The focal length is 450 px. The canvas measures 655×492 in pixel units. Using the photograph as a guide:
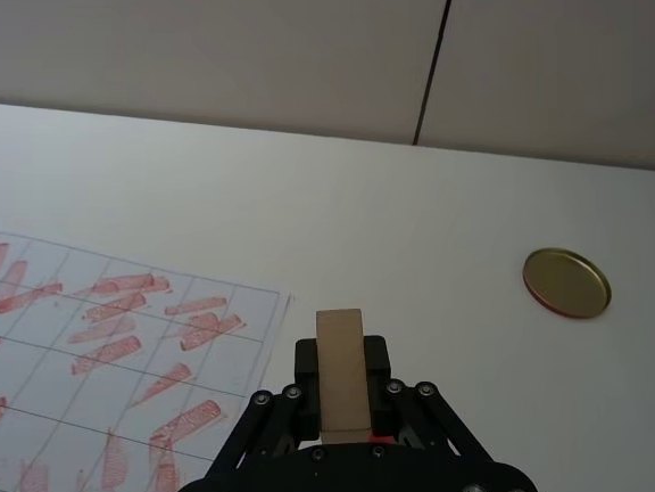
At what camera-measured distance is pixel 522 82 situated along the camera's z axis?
16.21 inches

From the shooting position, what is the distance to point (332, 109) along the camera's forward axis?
44.4 cm

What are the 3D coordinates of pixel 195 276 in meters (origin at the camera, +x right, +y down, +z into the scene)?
(-0.099, 0.023, 0.338)

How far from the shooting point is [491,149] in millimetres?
460

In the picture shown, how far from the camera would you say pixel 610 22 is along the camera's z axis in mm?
372

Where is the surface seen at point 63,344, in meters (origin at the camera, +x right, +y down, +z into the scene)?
(-0.178, 0.066, 0.303)

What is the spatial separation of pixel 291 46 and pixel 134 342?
0.285 m

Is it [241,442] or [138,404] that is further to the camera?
[138,404]

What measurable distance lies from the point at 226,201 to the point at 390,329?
17.5 cm

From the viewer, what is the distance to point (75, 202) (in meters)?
0.372

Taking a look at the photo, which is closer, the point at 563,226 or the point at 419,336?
the point at 419,336

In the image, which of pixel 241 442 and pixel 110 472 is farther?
pixel 110 472

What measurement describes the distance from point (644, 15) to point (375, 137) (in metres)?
0.251

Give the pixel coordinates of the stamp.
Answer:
(341, 374)

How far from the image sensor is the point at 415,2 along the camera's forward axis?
1.223 feet

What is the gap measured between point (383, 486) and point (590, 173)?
1.471ft

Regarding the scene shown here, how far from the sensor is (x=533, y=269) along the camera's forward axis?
14.20 inches

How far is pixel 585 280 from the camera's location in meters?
0.359
